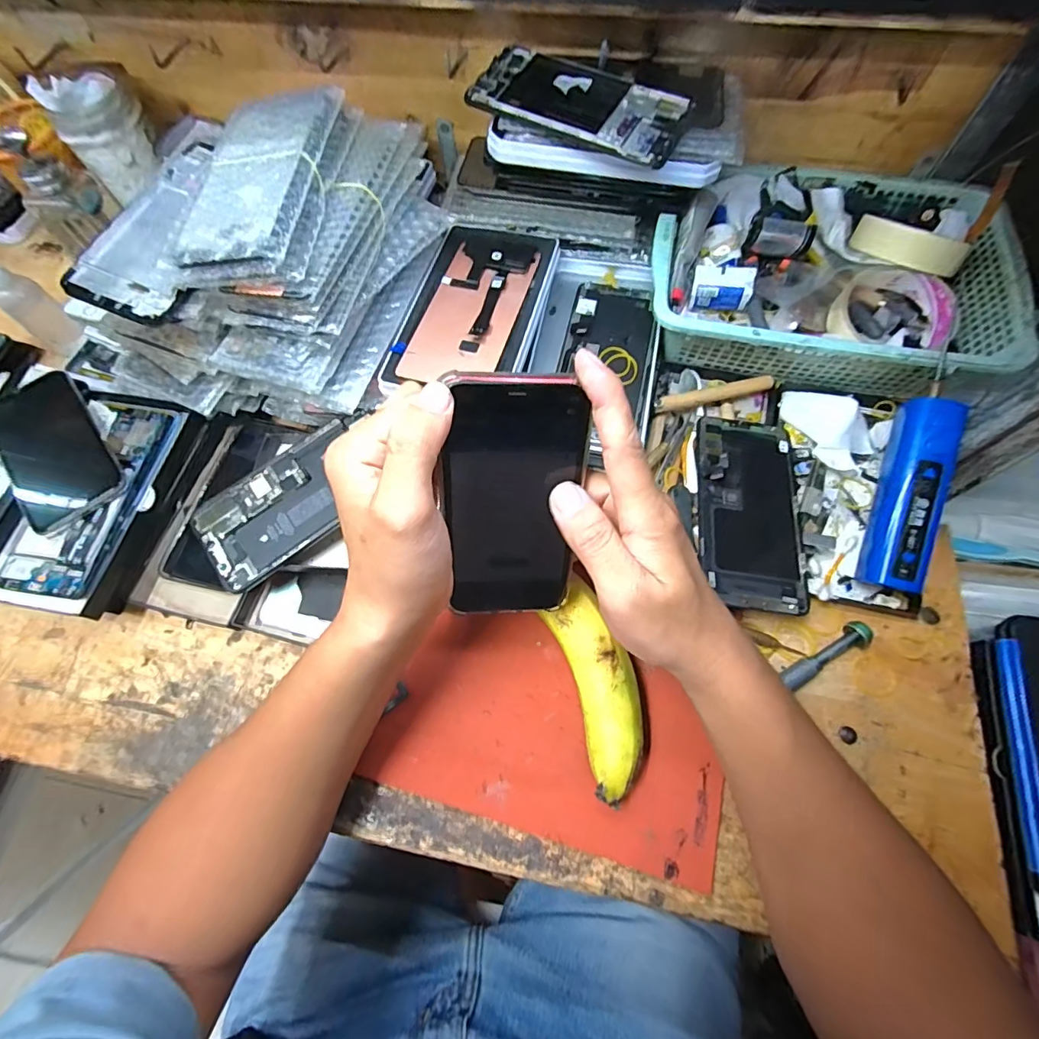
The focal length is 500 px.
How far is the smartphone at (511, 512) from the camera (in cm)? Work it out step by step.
Edges: (519, 375), (497, 612)
Actual span across the line of sight ≈ 13.1 cm
Span in pixels = √((519 − 497)² + (612 − 375)²) = 238 px
Distance from the camera = focal length × actual span / span in pixels = 500 × 13.1 / 238 = 27.5 cm
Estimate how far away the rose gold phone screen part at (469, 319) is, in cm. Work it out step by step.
Edges: (468, 225), (383, 393)
Actual span across the line of sight ≈ 15.0 cm
Span in pixels = √((468 − 383)² + (393 − 225)²) = 188 px
Distance from the camera = focal length × actual span / span in pixels = 500 × 15.0 / 188 = 39.9 cm
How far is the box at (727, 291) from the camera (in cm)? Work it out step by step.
Edges: (690, 288), (754, 288)
Actual span across the line of sight ≈ 5.3 cm
Span in pixels = 754 − 690 = 64 px
Distance from the camera = focal length × actual span / span in pixels = 500 × 5.3 / 64 = 41.4 cm
